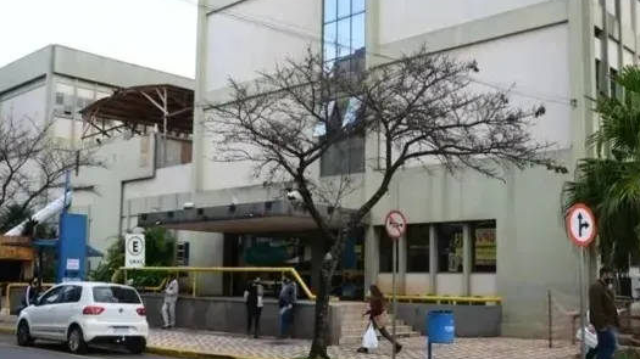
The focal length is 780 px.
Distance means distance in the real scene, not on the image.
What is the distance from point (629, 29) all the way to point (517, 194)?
23.9ft

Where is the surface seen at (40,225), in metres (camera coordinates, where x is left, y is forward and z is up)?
(13.74, 38.21, -2.28)

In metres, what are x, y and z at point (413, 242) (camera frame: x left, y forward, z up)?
(-3.12, 25.85, -2.11)

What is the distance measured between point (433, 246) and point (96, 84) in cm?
3317

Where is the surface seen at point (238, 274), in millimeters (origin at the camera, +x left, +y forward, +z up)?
(3201, 30461, -3728)

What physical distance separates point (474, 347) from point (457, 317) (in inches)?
125

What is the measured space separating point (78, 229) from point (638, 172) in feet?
63.3

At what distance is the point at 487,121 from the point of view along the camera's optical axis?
1660 cm

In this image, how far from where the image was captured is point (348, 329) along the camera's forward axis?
21.2m

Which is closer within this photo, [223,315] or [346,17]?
[223,315]

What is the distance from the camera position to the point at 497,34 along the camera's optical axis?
24052 millimetres

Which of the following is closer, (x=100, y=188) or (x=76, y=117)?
(x=100, y=188)

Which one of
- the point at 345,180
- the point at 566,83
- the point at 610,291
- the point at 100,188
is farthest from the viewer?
the point at 100,188

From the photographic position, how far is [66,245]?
2695 centimetres

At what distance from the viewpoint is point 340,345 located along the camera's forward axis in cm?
2009

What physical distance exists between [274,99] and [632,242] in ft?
31.1

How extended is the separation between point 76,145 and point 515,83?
31.9m

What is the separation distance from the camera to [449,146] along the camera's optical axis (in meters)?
16.3

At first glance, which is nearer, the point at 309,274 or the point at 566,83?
the point at 566,83

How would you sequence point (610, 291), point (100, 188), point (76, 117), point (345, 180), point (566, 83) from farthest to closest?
point (76, 117), point (100, 188), point (345, 180), point (566, 83), point (610, 291)

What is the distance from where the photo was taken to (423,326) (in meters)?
22.8

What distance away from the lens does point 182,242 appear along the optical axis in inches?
1310

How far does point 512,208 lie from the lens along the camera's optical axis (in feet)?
75.3
